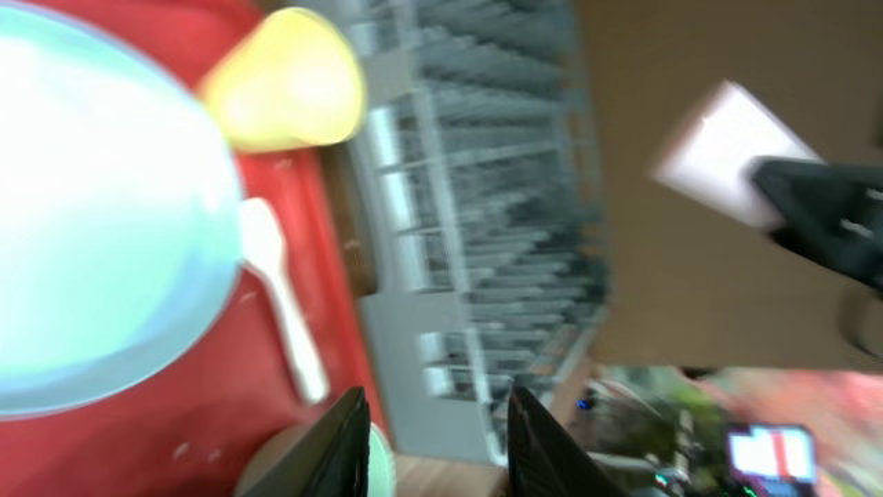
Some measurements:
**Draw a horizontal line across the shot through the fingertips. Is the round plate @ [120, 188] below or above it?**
Above

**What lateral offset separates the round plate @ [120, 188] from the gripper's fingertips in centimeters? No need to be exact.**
18 centimetres left

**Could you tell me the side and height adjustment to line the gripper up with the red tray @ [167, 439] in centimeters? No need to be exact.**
16 centimetres left, 14 centimetres down

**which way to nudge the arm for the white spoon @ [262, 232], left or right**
Left

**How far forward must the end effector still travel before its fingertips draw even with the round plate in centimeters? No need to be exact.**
16 centimetres

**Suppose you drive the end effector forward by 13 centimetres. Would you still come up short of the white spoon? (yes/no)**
Yes

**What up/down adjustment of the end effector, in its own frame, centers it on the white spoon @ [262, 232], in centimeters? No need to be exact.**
5 centimetres down

